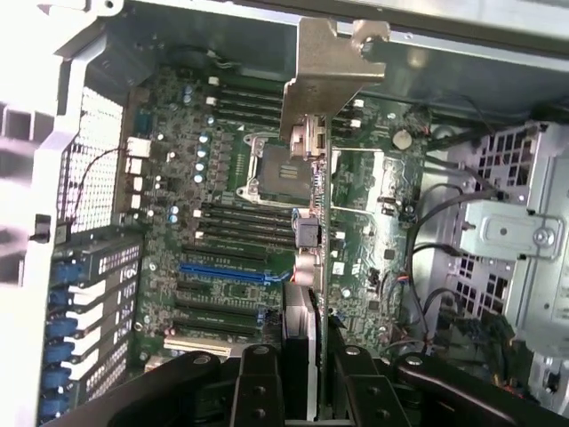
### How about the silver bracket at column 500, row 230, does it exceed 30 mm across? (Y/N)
Y

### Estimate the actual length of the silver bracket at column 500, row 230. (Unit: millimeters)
roughly 86 mm

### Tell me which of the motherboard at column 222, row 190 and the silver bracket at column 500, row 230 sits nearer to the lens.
the silver bracket

